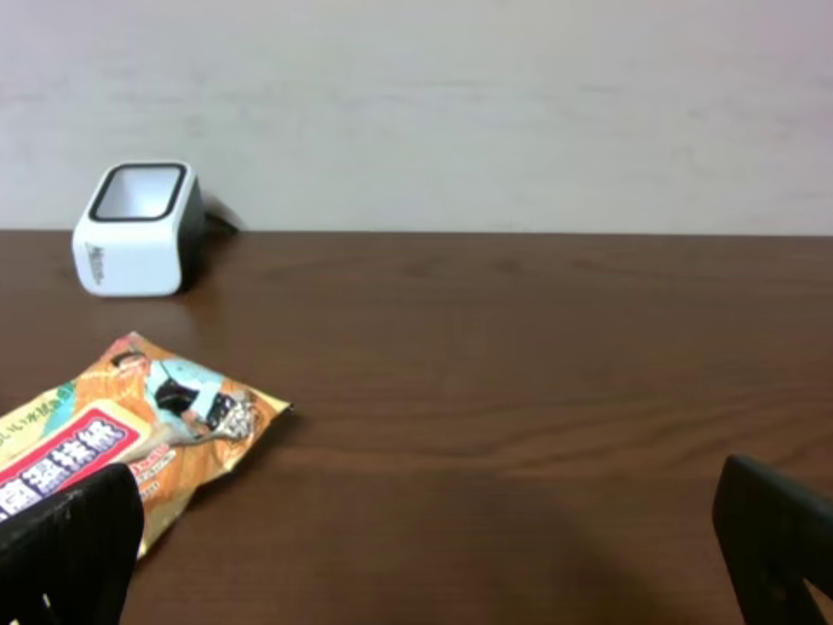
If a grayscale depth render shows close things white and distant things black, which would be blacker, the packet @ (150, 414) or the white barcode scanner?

the white barcode scanner

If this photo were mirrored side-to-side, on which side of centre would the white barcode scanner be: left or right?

right

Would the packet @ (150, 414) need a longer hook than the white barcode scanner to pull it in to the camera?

no

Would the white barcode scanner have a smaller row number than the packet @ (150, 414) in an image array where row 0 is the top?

yes

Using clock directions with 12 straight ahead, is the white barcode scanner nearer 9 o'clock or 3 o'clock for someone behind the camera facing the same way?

9 o'clock

